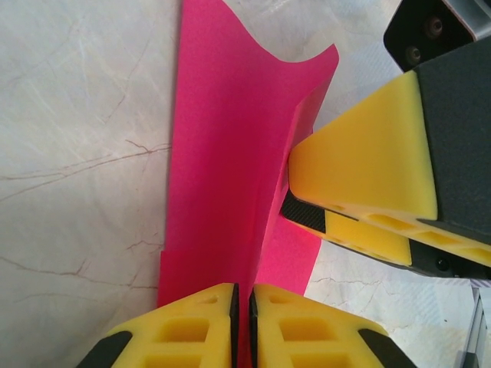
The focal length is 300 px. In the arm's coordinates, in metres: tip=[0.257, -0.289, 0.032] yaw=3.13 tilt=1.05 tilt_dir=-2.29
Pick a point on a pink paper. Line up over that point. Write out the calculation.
Pink paper: at (246, 103)
Where the gripper would land: (210, 296)
Offset right in the image ~ 0.015 m
Offset up in the image ~ 0.078 m
Image right, in the arm's axes = (cos(yaw), sin(yaw)) = (cos(3.13), sin(3.13)) = (-1.000, 0.012)
Image up, in the arm's axes = (-sin(yaw), cos(yaw)) = (-0.012, -1.000)
Move = offset right * image right + offset up * image up = 0.015 * (-1.000, 0.012) + 0.078 * (-0.012, -1.000) = (-0.016, -0.078) m
New position = tip + move = (0.257, -0.289) + (-0.016, -0.078) = (0.241, -0.367) m
Length of the move = sqrt((-0.016)**2 + (-0.078)**2) = 0.080 m
Lined up to begin with (within 0.02 m)? 0.080 >= 0.02, so no
